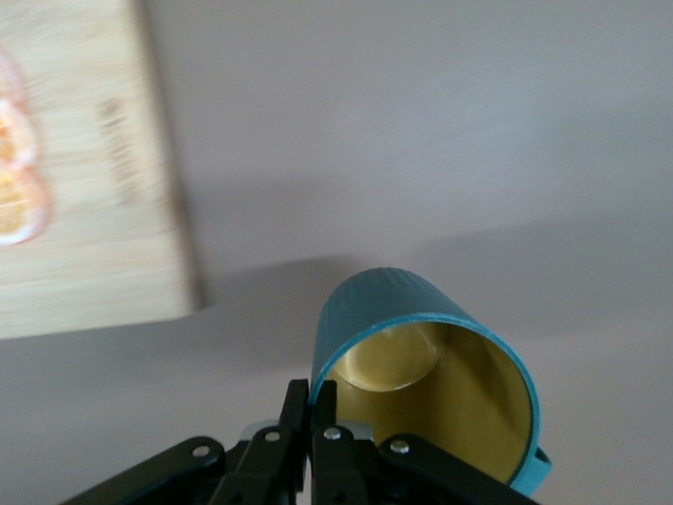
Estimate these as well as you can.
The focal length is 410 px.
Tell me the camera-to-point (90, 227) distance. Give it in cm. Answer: I'd say 28.0 cm.
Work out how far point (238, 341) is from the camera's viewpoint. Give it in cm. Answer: That's 31.6 cm.
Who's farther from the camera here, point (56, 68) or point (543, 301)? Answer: Point (543, 301) lies farther out.
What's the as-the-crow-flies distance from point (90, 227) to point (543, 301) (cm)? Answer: Somewhere around 33.7 cm.
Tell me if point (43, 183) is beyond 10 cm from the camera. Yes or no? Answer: yes
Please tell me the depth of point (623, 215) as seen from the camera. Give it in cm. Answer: Approximately 30.3 cm.
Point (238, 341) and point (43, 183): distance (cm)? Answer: It's about 17.3 cm.
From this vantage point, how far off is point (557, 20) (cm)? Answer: Around 27.6 cm.
